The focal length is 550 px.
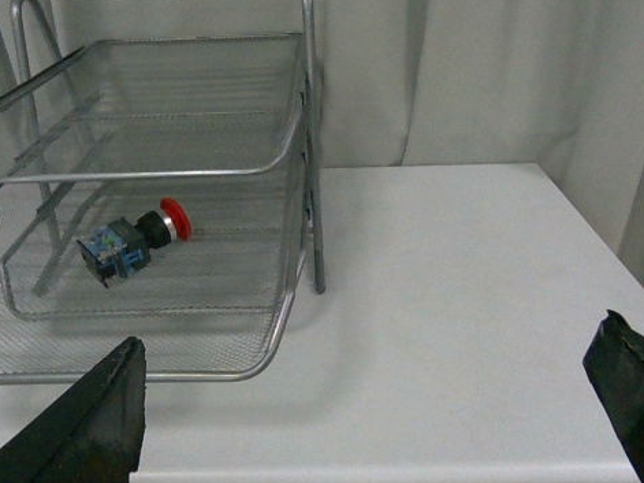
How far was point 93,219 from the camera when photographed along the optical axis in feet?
2.032

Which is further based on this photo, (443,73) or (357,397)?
(443,73)

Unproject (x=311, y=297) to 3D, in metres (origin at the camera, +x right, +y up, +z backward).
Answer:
(-0.011, -0.054, -0.528)

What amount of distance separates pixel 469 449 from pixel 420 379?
0.070 m

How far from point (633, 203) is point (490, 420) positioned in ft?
1.590

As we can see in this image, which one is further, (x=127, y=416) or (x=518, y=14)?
(x=518, y=14)

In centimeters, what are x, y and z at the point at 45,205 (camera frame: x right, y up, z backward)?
(-27.0, 3.5, -52.0)

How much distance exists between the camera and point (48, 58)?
0.621m

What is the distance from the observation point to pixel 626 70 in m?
0.625

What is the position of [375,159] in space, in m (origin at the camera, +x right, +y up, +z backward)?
(0.073, 0.114, -0.752)

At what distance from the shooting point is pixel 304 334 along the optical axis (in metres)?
0.485

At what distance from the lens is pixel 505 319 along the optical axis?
1.650 ft

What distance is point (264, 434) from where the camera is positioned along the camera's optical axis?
399 mm

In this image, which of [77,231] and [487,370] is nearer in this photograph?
[487,370]

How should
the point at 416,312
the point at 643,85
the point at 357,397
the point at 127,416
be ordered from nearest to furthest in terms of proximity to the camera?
the point at 127,416 < the point at 357,397 < the point at 416,312 < the point at 643,85

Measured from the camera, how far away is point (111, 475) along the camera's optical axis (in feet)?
0.278

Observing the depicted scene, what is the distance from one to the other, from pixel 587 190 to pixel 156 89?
0.562 meters

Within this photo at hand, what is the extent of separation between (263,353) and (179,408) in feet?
0.447

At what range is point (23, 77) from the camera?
527mm

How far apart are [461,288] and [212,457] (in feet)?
0.938

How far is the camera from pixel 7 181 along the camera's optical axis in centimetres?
40.2

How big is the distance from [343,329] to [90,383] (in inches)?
16.37

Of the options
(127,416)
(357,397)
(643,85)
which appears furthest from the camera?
(643,85)
